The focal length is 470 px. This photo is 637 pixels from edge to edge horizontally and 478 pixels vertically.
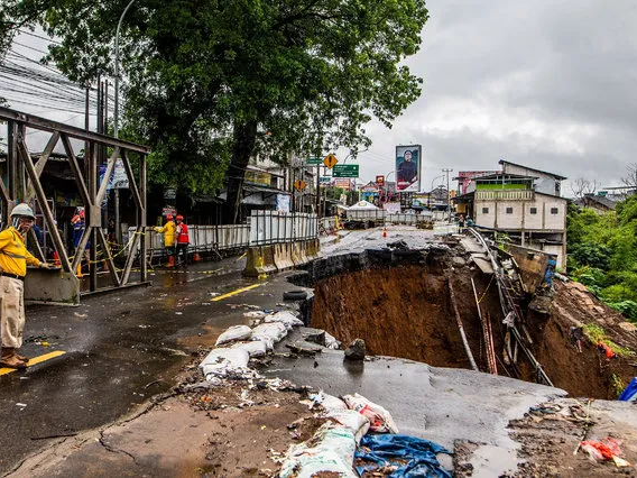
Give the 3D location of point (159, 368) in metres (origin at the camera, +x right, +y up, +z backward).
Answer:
(-1.79, -1.46, -5.29)

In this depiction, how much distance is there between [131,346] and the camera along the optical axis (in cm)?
613

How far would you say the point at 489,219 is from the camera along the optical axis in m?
40.1

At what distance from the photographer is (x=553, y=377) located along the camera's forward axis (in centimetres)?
1319

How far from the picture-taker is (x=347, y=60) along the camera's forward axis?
1855cm

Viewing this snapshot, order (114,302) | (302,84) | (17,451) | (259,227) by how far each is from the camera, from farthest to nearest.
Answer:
(302,84) → (259,227) → (114,302) → (17,451)

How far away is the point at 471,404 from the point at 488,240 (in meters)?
18.5

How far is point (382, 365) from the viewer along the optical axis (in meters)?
5.86

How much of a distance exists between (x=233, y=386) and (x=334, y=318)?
35.6 ft

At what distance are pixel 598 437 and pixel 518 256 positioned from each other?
1327cm

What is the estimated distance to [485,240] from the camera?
21.3 meters

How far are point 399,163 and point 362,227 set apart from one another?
888 centimetres

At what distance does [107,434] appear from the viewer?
365cm

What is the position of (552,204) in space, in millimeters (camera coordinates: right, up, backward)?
(18855, 2758, -37790)

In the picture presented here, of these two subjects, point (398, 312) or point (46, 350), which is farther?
point (398, 312)

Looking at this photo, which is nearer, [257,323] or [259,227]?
[257,323]

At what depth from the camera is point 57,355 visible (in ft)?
18.5

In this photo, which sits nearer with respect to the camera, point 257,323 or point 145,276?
point 257,323

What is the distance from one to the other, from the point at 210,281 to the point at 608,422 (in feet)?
32.4

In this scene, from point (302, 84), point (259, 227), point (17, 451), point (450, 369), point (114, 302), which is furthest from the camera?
point (302, 84)

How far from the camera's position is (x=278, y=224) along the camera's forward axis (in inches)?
570

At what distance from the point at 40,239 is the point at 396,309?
12.6 meters

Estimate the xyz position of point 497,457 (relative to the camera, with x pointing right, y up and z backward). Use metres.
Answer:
(1.39, -1.69, -3.63)
